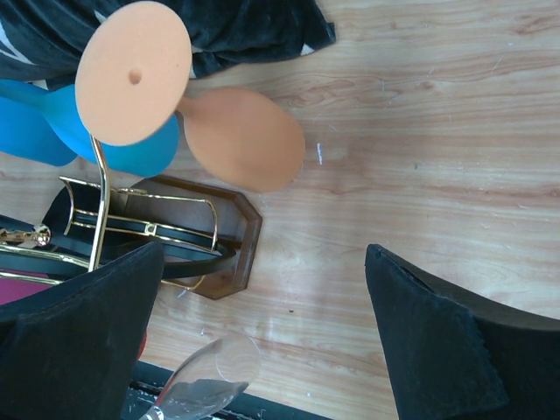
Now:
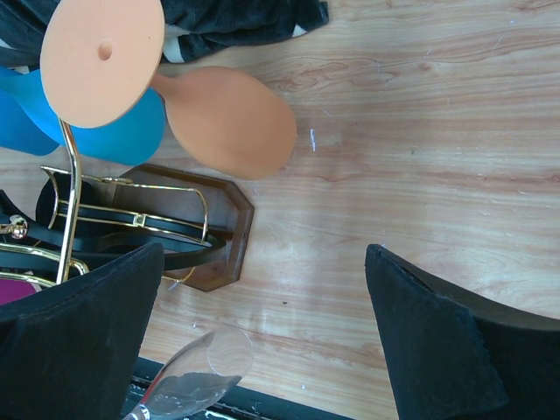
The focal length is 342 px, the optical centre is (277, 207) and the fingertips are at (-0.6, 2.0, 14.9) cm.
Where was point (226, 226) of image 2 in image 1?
[234, 236]
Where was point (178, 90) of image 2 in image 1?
[196, 109]
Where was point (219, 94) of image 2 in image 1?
[234, 112]
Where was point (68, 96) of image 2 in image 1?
[101, 116]
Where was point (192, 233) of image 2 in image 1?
[202, 242]
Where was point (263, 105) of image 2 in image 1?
[275, 122]
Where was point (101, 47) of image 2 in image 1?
[131, 73]
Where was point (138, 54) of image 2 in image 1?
[166, 80]
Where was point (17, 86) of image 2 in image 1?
[45, 103]
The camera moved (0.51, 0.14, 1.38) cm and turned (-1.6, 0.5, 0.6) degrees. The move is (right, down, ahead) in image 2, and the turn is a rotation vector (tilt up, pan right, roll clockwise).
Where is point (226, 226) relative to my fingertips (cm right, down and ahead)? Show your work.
Same point in image 1: (234, 236)
Lens distortion: small
With the camera's turn undone = (234, 236) rotated by (1.6, -0.5, -0.6) degrees = (231, 227)
Disparity in x = 231 - 226 = 5 px, too small to triangulate
Depth ≈ 40.6 cm
Right of the camera = (x - centre x) × depth / focal length = (226 - 277) × 40.6 / 342 = -6.1 cm
Down from the camera = (y - centre y) × depth / focal length = (226 - 207) × 40.6 / 342 = 2.3 cm
From the fingertips = (right, down, depth) - fingertips = (-6.1, 2.3, 40.6) - (-0.6, 2.0, 14.9) = (-5.5, 0.3, 25.7) cm
If I closed now, would that point be between the fingertips? no
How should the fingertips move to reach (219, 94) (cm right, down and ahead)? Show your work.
Same point in image 1: (234, 112)
Lens distortion: small
With the camera's turn undone = (234, 112) rotated by (1.6, -0.5, -0.6) degrees = (230, 102)
Disparity in x = 230 - 219 = 11 px
Pixels from centre = 230 - 277 = -47 px
Depth = (focal length × move right - pixels from centre × move ahead) / disparity = (342 × 0.51 - (-47) × 1.38) / 11 = (174.42 - (-64.86)) / 11 = 239.28 / 11 = 21.8 cm
Right of the camera = (x - centre x) × depth / focal length = (219 - 277) × 21.8 / 342 = -3.7 cm
Down from the camera = (y - centre y) × depth / focal length = (94 - 207) × 21.8 / 342 = -7.2 cm
From the fingertips = (right, down, depth) - fingertips = (-3.7, -7.2, 21.8) - (-0.6, 2.0, 14.9) = (-3.1, -9.2, 6.9) cm
If I closed now, would that point be between the fingertips? no
